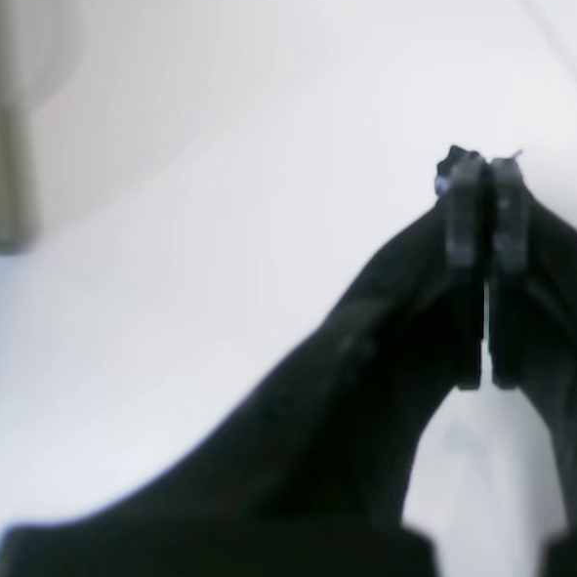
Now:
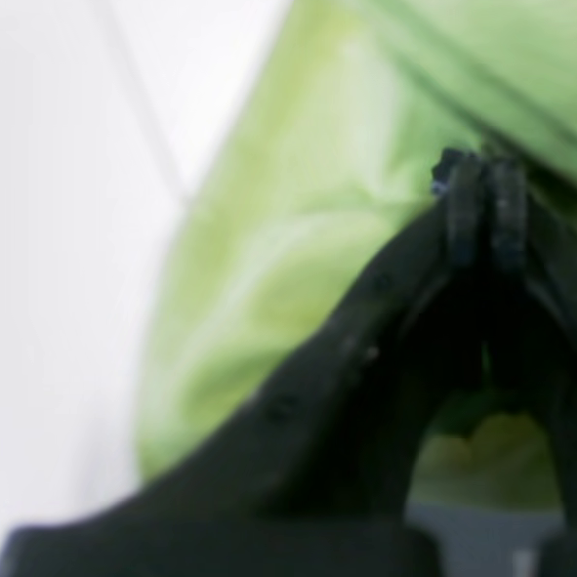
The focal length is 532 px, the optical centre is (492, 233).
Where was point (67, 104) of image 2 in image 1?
[542, 173]
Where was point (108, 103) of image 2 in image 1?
[573, 168]
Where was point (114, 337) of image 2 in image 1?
out of view
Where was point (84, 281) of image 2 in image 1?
out of view
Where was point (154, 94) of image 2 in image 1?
out of view
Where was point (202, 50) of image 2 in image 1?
out of view
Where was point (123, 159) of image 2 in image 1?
out of view
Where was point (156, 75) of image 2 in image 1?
out of view
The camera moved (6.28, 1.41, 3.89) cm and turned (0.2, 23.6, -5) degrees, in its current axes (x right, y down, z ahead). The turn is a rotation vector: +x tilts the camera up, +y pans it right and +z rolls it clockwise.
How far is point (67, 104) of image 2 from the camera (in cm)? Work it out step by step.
Match in image 1: (542, 173)
Lens distortion: small
Corrected for the turn = (542, 173) rotated by (-0.2, -23.6, 5) degrees = (322, 167)
Parallax in x = 322 − 67 = 255 px
Pixels from centre = 322 − 492 = -170 px
Depth = (focal length × move right − pixels from centre × move ahead) ÷ parallax = (532 × 6.28 − (-170) × 3.89) ÷ 255 = (3340.96 − (-661.3)) ÷ 255 = 4002.26 ÷ 255 = 15.7 cm
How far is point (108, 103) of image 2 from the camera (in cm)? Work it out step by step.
Match in image 1: (573, 168)
Lens distortion: small
Corrected for the turn = (573, 168) rotated by (-0.2, -23.6, 5) degrees = (356, 166)
Parallax in x = 356 − 108 = 248 px
Pixels from centre = 356 − 492 = -136 px
Depth = (focal length × move right − pixels from centre × move ahead) ÷ parallax = (532 × 6.28 − (-136) × 3.89) ÷ 248 = (3340.96 − (-529.04)) ÷ 248 = 3870 ÷ 248 = 15.6 cm
